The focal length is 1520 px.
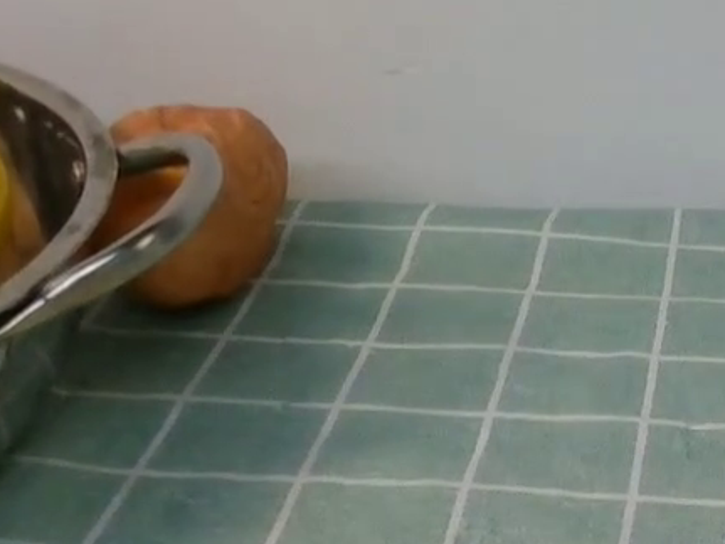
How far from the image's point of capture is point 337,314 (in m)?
0.526

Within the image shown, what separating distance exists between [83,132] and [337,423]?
112 millimetres

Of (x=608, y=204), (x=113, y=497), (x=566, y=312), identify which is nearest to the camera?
(x=113, y=497)

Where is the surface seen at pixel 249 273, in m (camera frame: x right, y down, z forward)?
(-0.038, 0.001, 0.542)

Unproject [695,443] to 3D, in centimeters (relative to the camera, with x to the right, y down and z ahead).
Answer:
(9.6, 5.0, 43.7)

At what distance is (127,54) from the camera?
1.995ft

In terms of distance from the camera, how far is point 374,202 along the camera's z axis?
61.0 cm

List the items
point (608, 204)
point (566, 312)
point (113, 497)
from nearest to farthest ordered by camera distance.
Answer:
point (113, 497) → point (566, 312) → point (608, 204)

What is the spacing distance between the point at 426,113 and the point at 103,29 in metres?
0.121

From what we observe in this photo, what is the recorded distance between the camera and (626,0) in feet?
1.788

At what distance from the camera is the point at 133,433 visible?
1.553 feet

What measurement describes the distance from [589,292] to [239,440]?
134 mm

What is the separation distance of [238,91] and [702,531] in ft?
0.921

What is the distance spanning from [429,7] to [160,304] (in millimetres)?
143

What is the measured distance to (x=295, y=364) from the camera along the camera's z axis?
1.643ft

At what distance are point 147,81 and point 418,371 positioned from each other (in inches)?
7.33

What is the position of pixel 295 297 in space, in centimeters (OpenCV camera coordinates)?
(-2.3, 0.9, 54.1)

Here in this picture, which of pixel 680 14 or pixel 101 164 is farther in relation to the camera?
pixel 680 14

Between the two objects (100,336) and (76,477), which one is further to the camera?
(100,336)

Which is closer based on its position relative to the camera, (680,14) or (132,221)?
(132,221)

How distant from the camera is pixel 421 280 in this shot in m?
0.542

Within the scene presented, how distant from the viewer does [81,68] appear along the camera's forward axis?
0.617m

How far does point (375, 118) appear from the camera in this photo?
0.595 m
